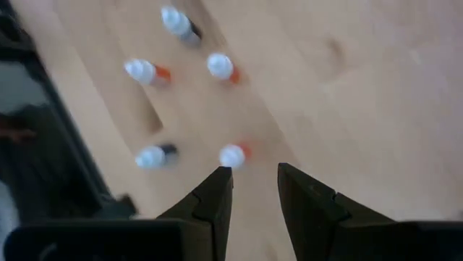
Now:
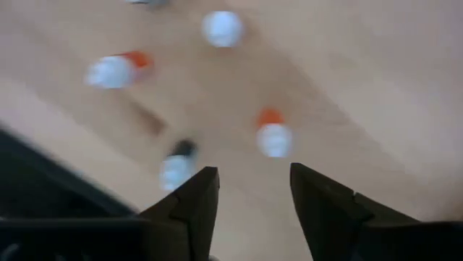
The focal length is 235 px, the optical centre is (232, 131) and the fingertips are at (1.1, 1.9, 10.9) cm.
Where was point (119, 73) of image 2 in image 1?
[146, 74]
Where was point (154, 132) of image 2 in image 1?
[152, 129]
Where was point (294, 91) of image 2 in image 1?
[262, 132]
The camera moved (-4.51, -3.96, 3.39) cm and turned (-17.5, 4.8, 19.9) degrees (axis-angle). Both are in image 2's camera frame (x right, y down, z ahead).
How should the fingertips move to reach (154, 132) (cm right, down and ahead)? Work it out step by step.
Match in image 1: (152, 129)
Lens distortion: small
Corrected for the turn = (152, 129) rotated by (17.5, -4.8, -19.9) degrees = (118, 89)
Disparity in y = 89 − 132 = -43 px
Pixels from centre = 89 − 131 = -42 px
Depth = (focal length × move down − pixels from centre × move ahead) / disparity = (235 × (-3.96) − (-42) × 3.39) / (-43) = (-930.6 − (-142.38)) / (-43) = -788.22 / (-43) = 18.3 cm
Right of the camera = (x − centre x) × depth / focal length = (154 − 232) × 18.3 / 235 = -6.1 cm
Down from the camera = (y − centre y) × depth / focal length = (132 − 131) × 18.3 / 235 = 0.1 cm
Offset = (right, down, depth) − fingertips = (-6.1, 0.1, 18.3) − (1.1, 1.9, 10.9) = (-7.2, -1.8, 7.4) cm
Between the fingers? no
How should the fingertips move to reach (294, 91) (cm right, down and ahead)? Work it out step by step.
Match in image 1: (262, 132)
Lens distortion: small
Corrected for the turn = (262, 132) rotated by (17.5, -4.8, -19.9) degrees = (229, 52)
Disparity in x = 229 − 294 = -65 px
Pixels from centre = 229 − 232 = -3 px
Depth = (focal length × move right − pixels from centre × move ahead) / disparity = (235 × (-4.51) − (-3) × 3.39) / (-65) = (-1059.85 − (-10.17)) / (-65) = -1049.68 / (-65) = 16.1 cm
Right of the camera = (x − centre x) × depth / focal length = (294 − 232) × 16.1 / 235 = 4.2 cm
Down from the camera = (y − centre y) × depth / focal length = (91 − 131) × 16.1 / 235 = -2.7 cm
Offset = (right, down, depth) − fingertips = (4.2, -2.7, 16.1) − (1.1, 1.9, 10.9) = (3.1, -4.6, 5.2) cm
Between the fingers? no
